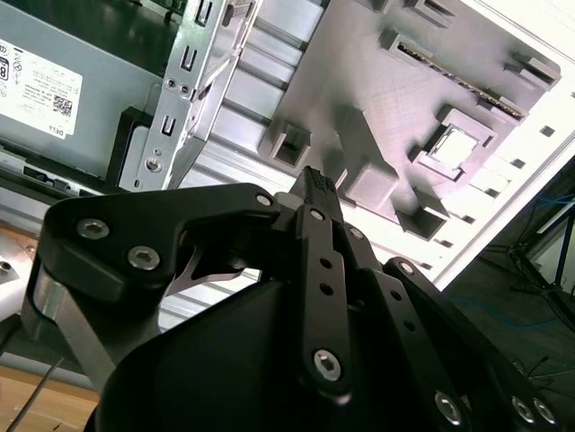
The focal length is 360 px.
The distance from the camera to the cpu at <455, 144> is 35 cm.
Measured from the camera, the closer of the point at <503, 82> and the point at <554, 264> is the point at <503, 82>.
The picture puts the point at <109, 275> at a depth of 7 cm.
As the crow flies, the cpu at <455, 144> to the point at <463, 47> is 9 cm.
Comparing how far the point at <526, 338> and the point at <463, 47> are from the camera, the farther is the point at <526, 338>.
Going straight from the point at <109, 275> to the point at <554, 264> covers 162 cm.
